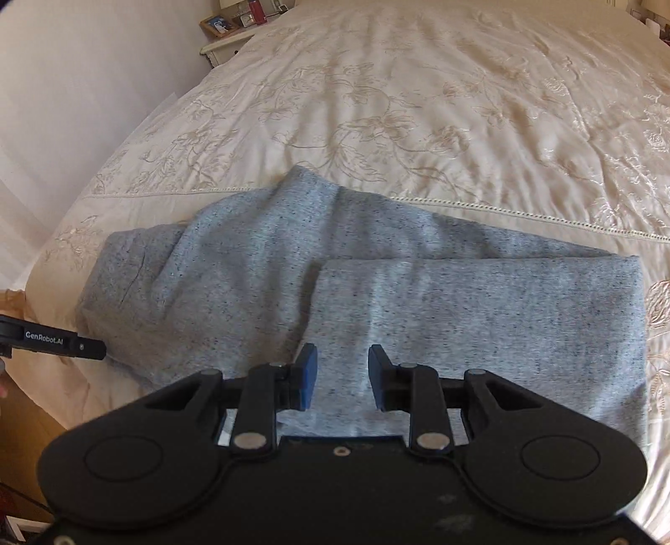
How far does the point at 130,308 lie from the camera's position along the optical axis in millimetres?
271

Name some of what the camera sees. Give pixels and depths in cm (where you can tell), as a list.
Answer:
- white wall [84,84]
- pants [335,293]: 23.8 cm
- nightstand [227,42]: 129.5 cm
- embroidered bedspread [418,105]: 36.3 cm

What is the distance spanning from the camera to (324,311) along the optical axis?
9.15 inches

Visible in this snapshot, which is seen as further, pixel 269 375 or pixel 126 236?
pixel 126 236

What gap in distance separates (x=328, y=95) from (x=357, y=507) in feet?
1.641

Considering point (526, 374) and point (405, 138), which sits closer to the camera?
point (526, 374)

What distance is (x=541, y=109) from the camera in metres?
0.323

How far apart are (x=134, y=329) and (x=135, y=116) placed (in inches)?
56.14

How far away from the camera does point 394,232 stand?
0.845 ft

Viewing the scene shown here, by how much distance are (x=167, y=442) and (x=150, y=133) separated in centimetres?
71.3

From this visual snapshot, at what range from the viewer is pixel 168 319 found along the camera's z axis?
9.86 inches

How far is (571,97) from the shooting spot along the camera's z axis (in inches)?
12.94

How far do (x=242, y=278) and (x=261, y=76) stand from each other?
522 mm

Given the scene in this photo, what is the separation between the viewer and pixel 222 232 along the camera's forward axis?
0.298 meters

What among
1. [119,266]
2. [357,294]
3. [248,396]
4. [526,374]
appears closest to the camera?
[248,396]

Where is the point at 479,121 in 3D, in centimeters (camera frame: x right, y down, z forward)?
(16.7, -18.6, 32.4)

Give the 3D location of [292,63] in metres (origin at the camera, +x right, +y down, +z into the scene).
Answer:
(-0.109, -0.449, 0.553)

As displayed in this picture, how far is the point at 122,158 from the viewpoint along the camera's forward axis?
52.0 cm
